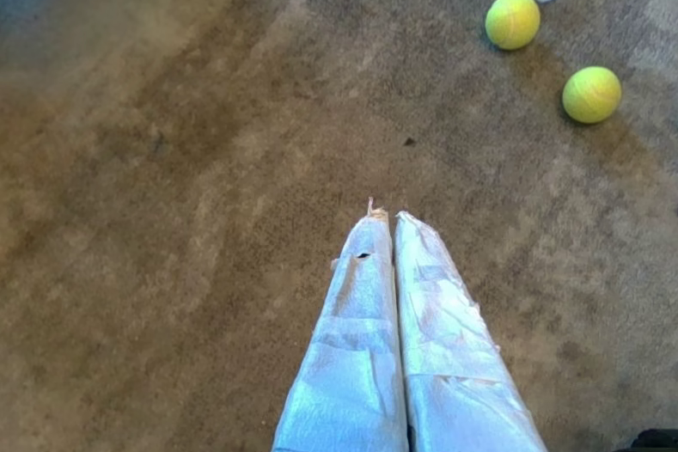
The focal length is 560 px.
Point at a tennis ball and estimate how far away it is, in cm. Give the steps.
Position in the image: (514, 9)
Edge pixels: (494, 2), (531, 39)
Size in pixels = √((531 − 494)² + (39 − 2)²) = 52 px
Physical size ≈ 6.5 cm
Depth = focal length × physical size ÷ size in pixels = 560 × 6.5 ÷ 52 = 70.0 cm
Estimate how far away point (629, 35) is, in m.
0.733
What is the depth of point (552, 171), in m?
0.691
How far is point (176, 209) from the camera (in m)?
0.681
